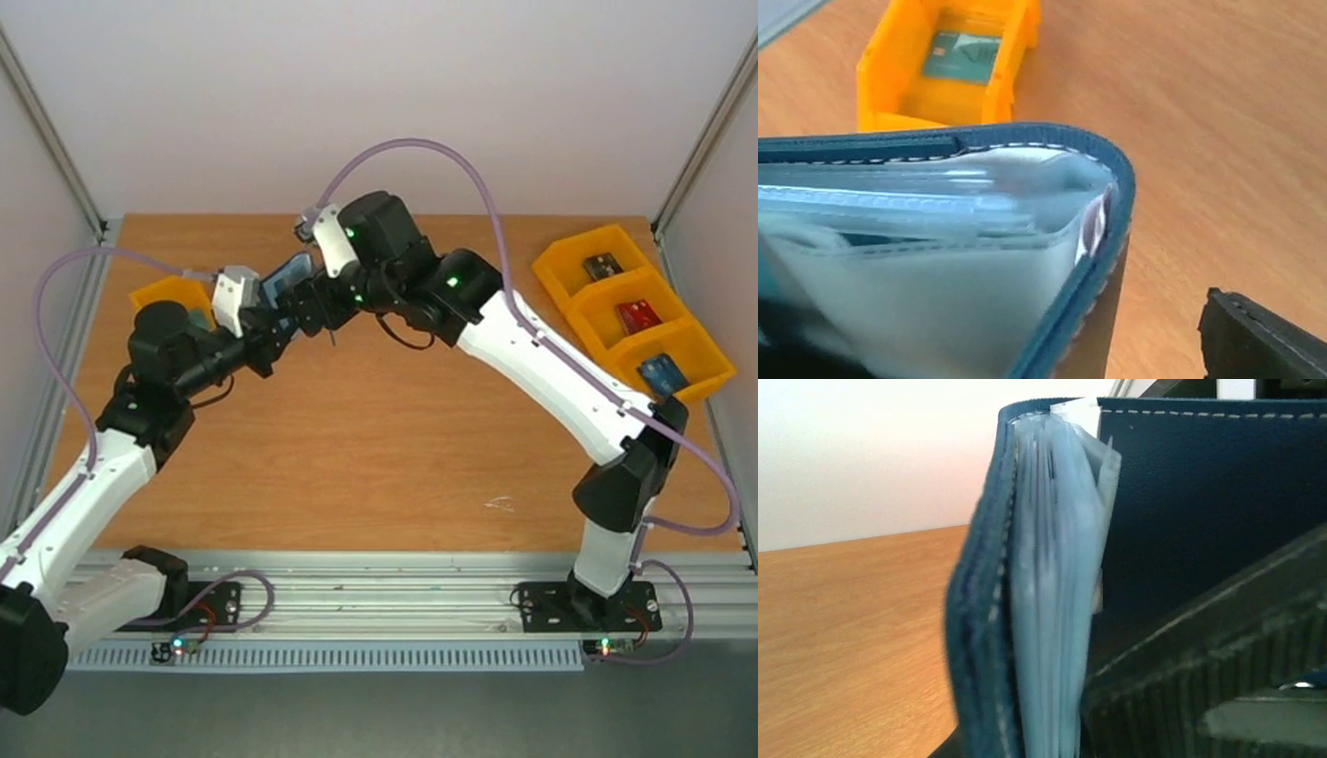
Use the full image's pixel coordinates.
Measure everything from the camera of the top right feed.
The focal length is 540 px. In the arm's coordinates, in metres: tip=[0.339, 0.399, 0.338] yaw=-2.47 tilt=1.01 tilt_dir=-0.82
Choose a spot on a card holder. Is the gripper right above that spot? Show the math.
Card holder: at (949, 272)
Where the gripper would land: (975, 321)
Offset right in the image ≈ -0.001 m
Offset up in the image ≈ 0.002 m
Image right, in the arm's axes = (cos(yaw), sin(yaw)) = (cos(-2.47), sin(-2.47)) = (-0.783, -0.622)
Image up, in the arm's axes = (-sin(yaw), cos(yaw)) = (0.622, -0.783)
Move = offset right × image right + offset up × image up = -0.001 × (-0.783, -0.622) + 0.002 × (0.622, -0.783) = (0.002, -0.001) m
New position = tip + move = (0.339, 0.399) + (0.002, -0.001) = (0.341, 0.398) m
Length of the move = √(0.002² + (-0.001)²) = 0.002 m
Lined up (within 0.02 m)? 0.002 < 0.02, so yes
